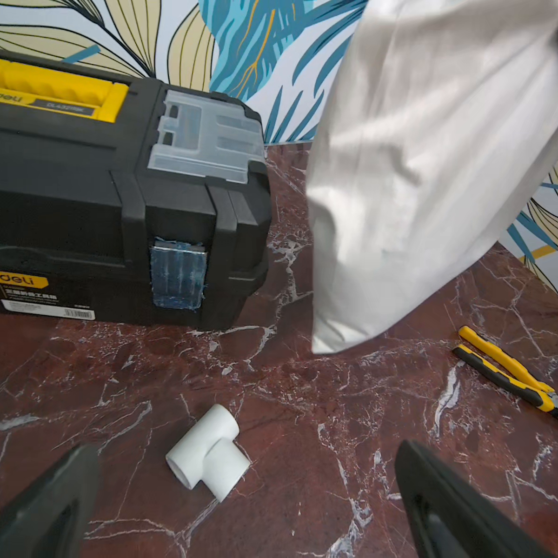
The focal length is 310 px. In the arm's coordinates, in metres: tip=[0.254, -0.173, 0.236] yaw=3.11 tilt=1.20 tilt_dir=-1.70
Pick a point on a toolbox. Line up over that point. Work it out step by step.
Toolbox: pixel (9, 182)
Spot straight below the gripper: (183, 527)
Offset right in the picture ≈ -0.156 m
Offset up in the picture ≈ 0.166 m
Picture right, in the arm's axes = (cos(yaw), sin(yaw)) = (cos(3.11), sin(3.11)) = (-1.000, 0.032)
Picture up, in the arm's axes = (-sin(yaw), cos(yaw)) = (-0.032, -1.000)
Move = offset right · picture right + offset up · picture up = -0.156 · (-1.000, 0.032) + 0.166 · (-0.032, -1.000) = (0.151, -0.171) m
New position = tip + move = (0.254, -0.173) + (0.151, -0.171) = (0.405, -0.344) m
Distance to move = √(0.151² + (-0.171)²) = 0.228 m
Lined up before the move (within 0.02 m)? 0.228 ≥ 0.02, so no
